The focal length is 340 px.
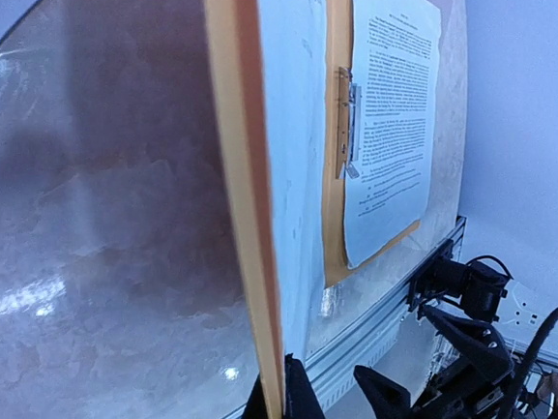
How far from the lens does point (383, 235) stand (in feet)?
1.29

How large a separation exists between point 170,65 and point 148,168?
0.191 feet

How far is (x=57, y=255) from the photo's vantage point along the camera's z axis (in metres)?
0.15

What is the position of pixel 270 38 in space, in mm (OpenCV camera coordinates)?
(-5, -106, 194)

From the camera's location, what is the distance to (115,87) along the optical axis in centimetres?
15.1

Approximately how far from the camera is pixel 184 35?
0.17 metres

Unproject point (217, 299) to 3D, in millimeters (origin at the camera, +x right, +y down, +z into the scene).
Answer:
(-43, 63, 230)

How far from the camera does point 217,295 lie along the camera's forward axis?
0.23 meters

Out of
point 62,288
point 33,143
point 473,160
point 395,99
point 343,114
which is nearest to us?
point 33,143

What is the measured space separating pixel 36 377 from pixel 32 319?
0.128ft

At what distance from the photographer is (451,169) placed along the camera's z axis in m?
0.56

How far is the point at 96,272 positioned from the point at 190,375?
11.4 cm

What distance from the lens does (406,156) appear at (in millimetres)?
397

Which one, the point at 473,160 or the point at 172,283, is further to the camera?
the point at 473,160

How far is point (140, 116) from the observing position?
16.5cm

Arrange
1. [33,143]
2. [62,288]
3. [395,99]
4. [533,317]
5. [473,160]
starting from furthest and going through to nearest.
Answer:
[473,160] > [533,317] > [395,99] > [62,288] > [33,143]

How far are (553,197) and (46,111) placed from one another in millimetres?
791

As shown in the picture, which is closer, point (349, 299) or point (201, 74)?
point (201, 74)

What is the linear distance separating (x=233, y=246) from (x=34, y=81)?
15.9 centimetres

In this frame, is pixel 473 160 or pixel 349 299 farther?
pixel 473 160

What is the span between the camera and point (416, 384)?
0.79m

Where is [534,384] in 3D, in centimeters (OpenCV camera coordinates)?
(64.3, 44.4, 61.2)

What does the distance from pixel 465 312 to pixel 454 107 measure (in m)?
0.35
